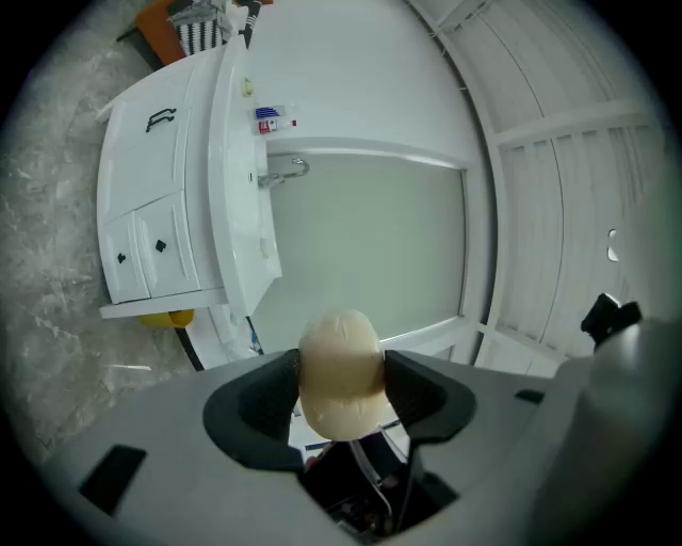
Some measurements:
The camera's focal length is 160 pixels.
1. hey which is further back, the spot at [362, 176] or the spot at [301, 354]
That's the spot at [362, 176].
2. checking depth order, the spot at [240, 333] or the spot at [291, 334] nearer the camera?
The spot at [240, 333] is closer.
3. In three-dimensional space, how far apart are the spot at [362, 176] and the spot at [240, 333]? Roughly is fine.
roughly 1.42 m
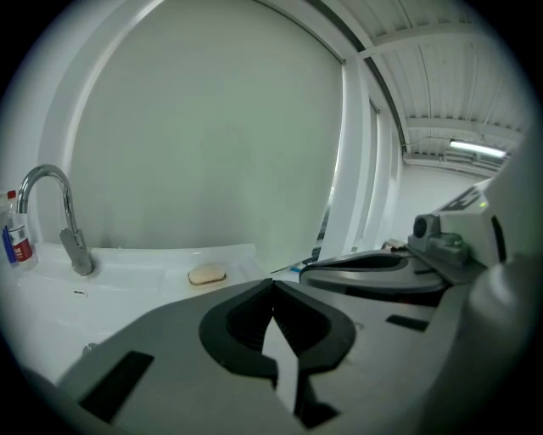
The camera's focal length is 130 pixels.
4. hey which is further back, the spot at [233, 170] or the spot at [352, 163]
That's the spot at [352, 163].
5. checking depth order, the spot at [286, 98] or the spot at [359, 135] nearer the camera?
The spot at [286, 98] is closer.
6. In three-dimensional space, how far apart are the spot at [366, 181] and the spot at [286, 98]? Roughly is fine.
roughly 0.88 m
